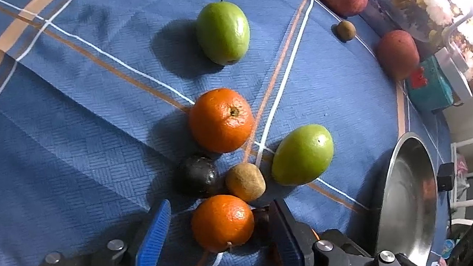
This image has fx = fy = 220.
A hand sweeping in sideways from the left side of the frame would come level with which one first, the orange at (x=222, y=222) or the green fruit at (x=303, y=155)?
the orange
If the orange at (x=222, y=222) and the green fruit at (x=303, y=155) traded places, would the green fruit at (x=303, y=155) then be on the right or left of the orange at (x=222, y=222) in the photo?
left
